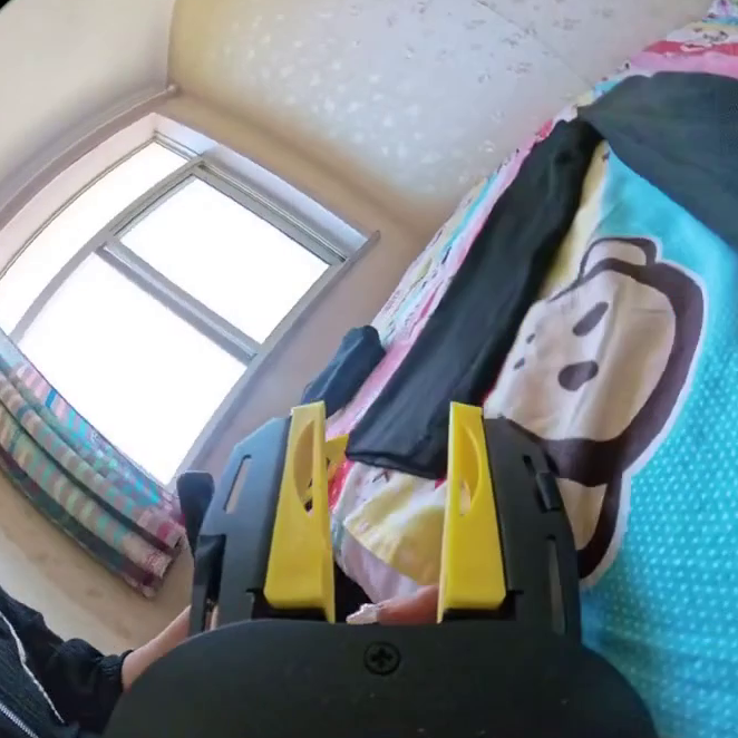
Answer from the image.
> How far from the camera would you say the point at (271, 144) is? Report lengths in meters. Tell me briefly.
The point at (271, 144) appears at a camera distance of 1.838 m.
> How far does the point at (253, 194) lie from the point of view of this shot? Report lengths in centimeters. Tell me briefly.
The point at (253, 194) sits 191.1 cm from the camera.
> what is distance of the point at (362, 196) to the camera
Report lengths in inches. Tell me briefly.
The point at (362, 196) has a depth from the camera of 77.9 in.
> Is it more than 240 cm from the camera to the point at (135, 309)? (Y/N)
N
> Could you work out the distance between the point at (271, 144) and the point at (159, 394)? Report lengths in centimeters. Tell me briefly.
Straight-line distance, the point at (271, 144) to the point at (159, 394): 177.1 cm.
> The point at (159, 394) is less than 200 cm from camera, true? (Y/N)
Y
